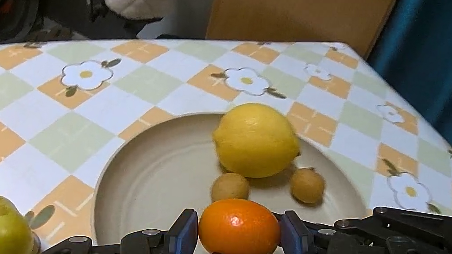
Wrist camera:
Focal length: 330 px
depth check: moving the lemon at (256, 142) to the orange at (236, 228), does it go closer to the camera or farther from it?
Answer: closer
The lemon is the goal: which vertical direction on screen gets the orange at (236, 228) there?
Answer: up
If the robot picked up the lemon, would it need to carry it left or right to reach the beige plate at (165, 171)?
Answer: left
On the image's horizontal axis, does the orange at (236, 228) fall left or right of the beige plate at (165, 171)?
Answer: right
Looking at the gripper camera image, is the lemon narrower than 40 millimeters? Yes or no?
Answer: No
